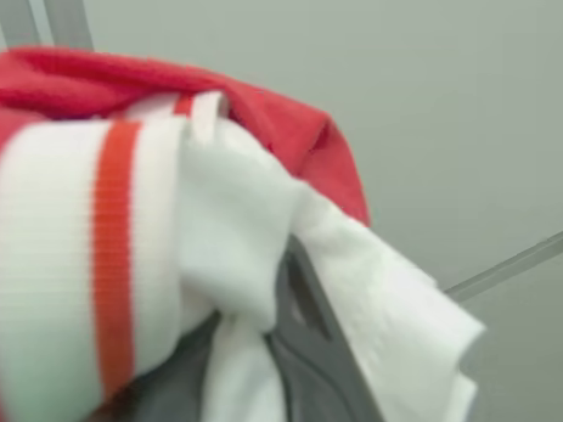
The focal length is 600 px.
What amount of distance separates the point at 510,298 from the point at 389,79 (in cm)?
34.3

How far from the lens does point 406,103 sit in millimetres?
854

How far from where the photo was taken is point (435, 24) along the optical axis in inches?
32.58

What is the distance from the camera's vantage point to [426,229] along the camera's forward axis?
981mm

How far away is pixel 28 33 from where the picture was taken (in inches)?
22.14

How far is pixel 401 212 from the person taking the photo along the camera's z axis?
93.4 centimetres

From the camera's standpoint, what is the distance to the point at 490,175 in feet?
3.323

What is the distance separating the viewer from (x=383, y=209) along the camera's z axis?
90.1 centimetres

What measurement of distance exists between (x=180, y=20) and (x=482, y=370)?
458mm

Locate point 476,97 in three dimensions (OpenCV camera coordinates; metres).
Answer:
(0.289, -0.170, 0.923)

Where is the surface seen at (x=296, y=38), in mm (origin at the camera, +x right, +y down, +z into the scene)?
(16, -208, 721)

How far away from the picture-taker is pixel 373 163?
85.2 centimetres

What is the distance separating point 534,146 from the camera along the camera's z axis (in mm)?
1045

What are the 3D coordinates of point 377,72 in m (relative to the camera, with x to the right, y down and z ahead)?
(0.126, -0.185, 0.805)
